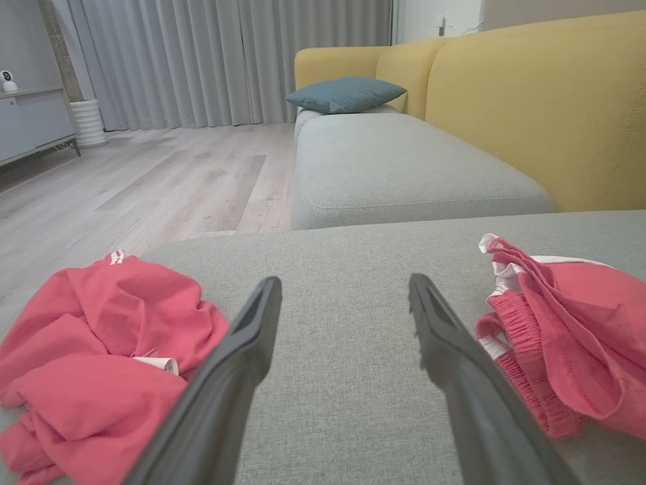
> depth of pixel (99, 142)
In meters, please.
2.923 meters.
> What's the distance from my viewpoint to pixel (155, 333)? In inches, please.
10.3 inches.
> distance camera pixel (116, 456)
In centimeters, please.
18.0 centimeters.
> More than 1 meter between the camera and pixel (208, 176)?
Yes.
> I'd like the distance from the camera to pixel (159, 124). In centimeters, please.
359.8 centimeters.
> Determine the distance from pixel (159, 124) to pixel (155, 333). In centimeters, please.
392.4 centimeters.
